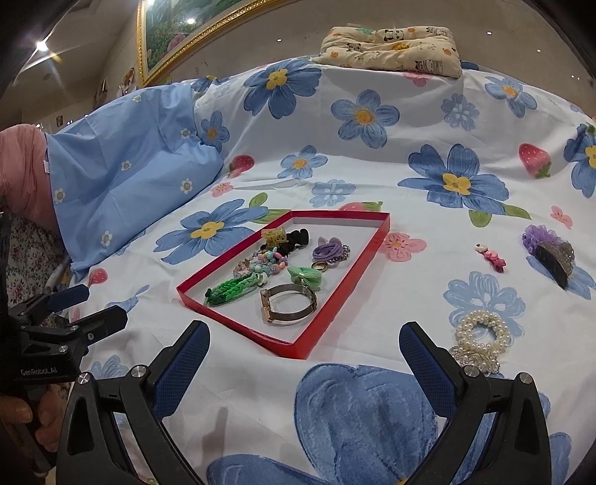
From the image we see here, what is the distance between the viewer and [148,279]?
352mm

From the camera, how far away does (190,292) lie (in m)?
0.303

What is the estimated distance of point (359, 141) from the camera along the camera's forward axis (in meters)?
0.550

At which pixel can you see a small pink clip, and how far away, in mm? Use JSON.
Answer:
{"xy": [491, 257], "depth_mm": 236}

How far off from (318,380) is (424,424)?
0.080 metres

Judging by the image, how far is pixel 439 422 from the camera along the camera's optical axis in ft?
0.319

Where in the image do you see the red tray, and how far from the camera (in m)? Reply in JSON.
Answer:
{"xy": [332, 310], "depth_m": 0.217}

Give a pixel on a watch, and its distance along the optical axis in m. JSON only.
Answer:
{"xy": [289, 303], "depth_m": 0.261}

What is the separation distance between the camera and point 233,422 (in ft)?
0.411

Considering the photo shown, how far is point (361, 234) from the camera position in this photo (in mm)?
374

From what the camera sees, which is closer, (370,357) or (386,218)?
(370,357)

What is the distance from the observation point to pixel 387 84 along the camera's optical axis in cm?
45.4

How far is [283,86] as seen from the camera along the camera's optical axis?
0.550 m

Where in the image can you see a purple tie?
[328,251]

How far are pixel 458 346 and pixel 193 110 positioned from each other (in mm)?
1088

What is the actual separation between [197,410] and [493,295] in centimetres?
31.9

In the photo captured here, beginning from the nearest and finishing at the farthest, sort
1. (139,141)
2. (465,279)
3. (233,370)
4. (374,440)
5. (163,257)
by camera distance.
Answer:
(374,440), (233,370), (465,279), (163,257), (139,141)

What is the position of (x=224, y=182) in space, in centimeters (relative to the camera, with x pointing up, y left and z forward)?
(24.9, 26.7, 72.1)

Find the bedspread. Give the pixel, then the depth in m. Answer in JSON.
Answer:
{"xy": [373, 179], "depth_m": 0.521}

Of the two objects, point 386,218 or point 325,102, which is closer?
point 386,218

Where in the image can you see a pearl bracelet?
(481, 336)

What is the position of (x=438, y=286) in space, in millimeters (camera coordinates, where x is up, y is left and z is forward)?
(-36, -159, 234)

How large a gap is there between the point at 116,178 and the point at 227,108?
19.01 inches
